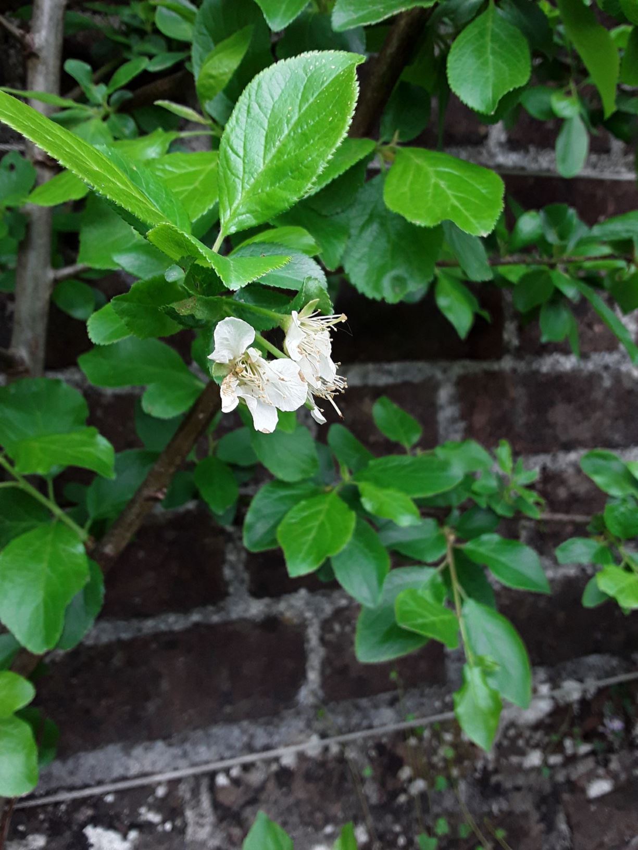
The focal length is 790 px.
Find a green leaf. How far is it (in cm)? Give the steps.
Position in the image: (284, 136)
Opposite edges: (221, 229), (337, 51)
Apparent size = sqrt((337 - 221)^2 + (229 - 51)^2) = 212 px
Actual size ≈ 5.7 cm
Distance from the camera = focal length * actual size / apparent size = 790 * 5.7 / 212 = 21.2 cm
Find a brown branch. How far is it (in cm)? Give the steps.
Position in the image: (388, 68)
Opposite edges: (354, 134), (418, 9)
Apparent size = sqrt((418 - 354)^2 + (134 - 9)^2) = 140 px
Actual size ≈ 5.6 cm
Distance from the camera = focal length * actual size / apparent size = 790 * 5.6 / 140 = 31.6 cm
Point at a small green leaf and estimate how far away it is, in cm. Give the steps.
Position in the image: (443, 190)
Opposite edges: (388, 175), (502, 207)
Apparent size = sqrt((502 - 388)^2 + (207 - 175)^2) = 118 px
Actual size ≈ 4.2 cm
Distance from the camera = focal length * actual size / apparent size = 790 * 4.2 / 118 = 28.1 cm
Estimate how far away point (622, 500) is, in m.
0.42
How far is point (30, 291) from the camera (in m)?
0.37
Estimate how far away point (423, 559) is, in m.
0.41
